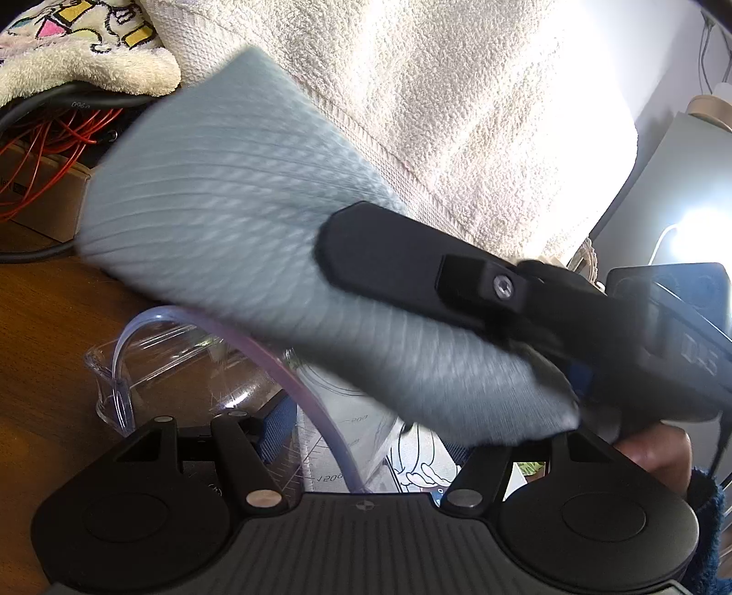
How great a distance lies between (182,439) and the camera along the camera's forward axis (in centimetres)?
8.3

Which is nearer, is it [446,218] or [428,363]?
[428,363]

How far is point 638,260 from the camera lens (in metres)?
0.46

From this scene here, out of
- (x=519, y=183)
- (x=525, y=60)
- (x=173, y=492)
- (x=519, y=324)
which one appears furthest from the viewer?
(x=519, y=183)

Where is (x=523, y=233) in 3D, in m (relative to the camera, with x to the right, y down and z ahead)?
(0.193, -0.103, 0.384)

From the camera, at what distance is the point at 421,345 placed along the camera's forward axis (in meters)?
0.09

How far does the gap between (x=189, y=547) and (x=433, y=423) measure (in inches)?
2.58

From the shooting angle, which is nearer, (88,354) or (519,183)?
(88,354)

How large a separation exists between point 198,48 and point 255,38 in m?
0.04

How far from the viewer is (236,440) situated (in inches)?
3.26

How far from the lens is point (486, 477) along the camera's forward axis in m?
0.07

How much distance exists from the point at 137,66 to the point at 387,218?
13.2cm

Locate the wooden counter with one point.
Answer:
(51, 366)

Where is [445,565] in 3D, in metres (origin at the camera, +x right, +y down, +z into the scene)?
(0.013, 0.040, 0.044)

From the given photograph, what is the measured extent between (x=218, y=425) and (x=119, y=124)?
186 mm

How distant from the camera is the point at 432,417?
86mm

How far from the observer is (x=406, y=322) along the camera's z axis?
0.08m

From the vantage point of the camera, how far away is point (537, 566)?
40mm
